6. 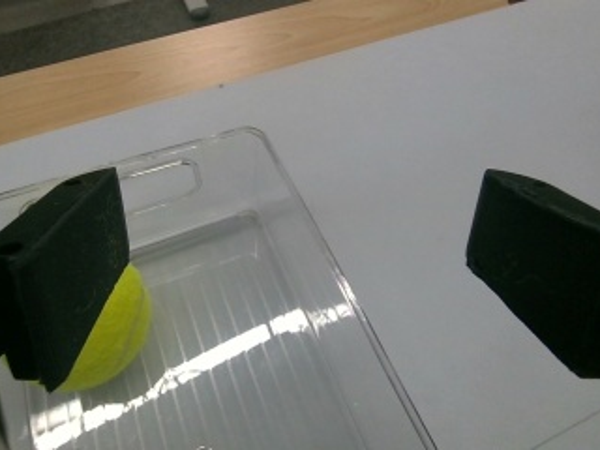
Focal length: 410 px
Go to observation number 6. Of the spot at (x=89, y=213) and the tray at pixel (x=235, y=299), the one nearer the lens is the spot at (x=89, y=213).
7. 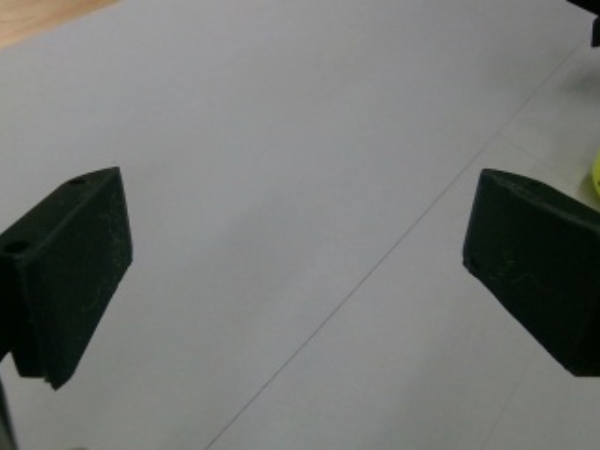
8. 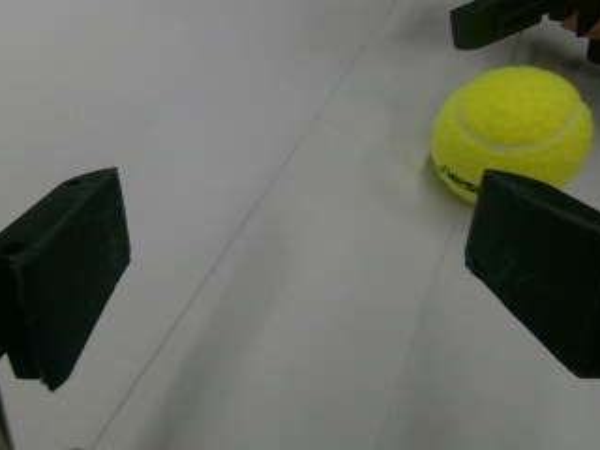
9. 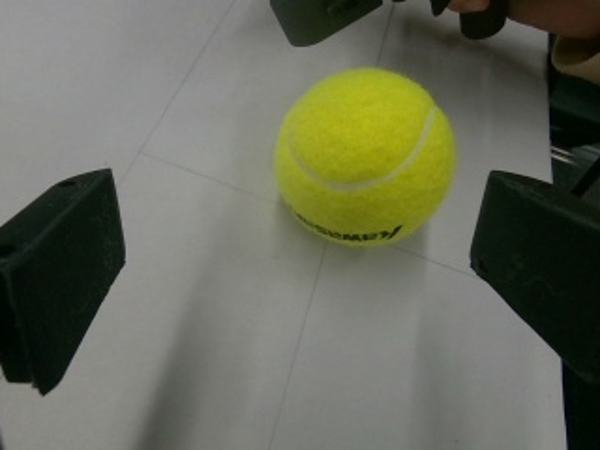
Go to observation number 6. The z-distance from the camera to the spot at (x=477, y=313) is 24.3cm.
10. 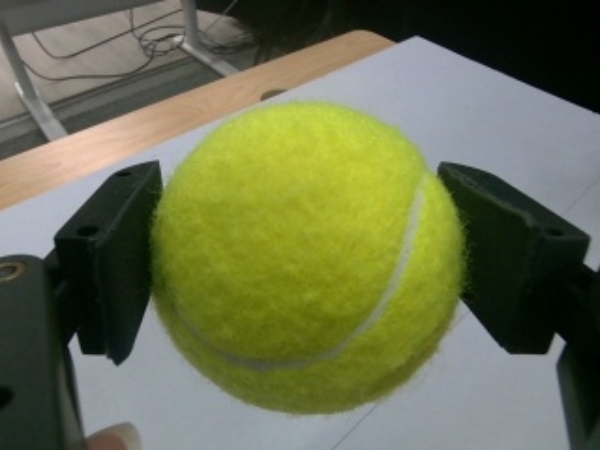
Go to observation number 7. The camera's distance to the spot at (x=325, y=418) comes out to 19.0cm.
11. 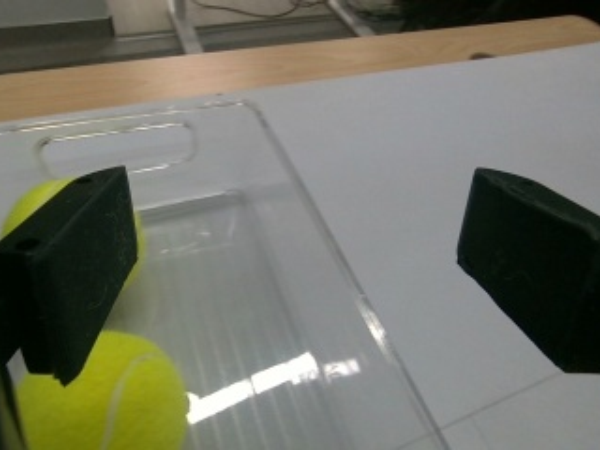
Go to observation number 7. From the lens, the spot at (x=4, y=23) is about 32.7cm away.
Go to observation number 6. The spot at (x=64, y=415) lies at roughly 19.3cm from the camera.
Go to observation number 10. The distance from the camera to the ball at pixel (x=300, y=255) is 7.4cm.
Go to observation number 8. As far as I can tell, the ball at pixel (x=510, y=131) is 17.7cm from the camera.
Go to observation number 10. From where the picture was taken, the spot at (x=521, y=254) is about 8.2cm away.
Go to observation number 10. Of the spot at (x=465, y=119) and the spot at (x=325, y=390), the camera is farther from the spot at (x=465, y=119).
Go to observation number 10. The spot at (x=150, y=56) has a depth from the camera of 193.6cm.
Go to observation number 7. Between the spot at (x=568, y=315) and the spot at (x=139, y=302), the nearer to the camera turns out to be the spot at (x=568, y=315).
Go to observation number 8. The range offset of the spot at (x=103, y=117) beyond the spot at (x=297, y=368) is 4.0cm.
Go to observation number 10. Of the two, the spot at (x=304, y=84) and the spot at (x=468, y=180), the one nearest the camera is the spot at (x=468, y=180).
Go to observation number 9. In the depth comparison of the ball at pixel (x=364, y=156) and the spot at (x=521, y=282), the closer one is the spot at (x=521, y=282).
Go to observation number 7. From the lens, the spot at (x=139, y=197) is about 23.4cm away.
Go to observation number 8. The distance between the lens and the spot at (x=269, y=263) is 18.5cm.
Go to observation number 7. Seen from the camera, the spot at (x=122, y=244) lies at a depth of 9.3cm.
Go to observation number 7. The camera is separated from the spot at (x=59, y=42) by 29.4cm.
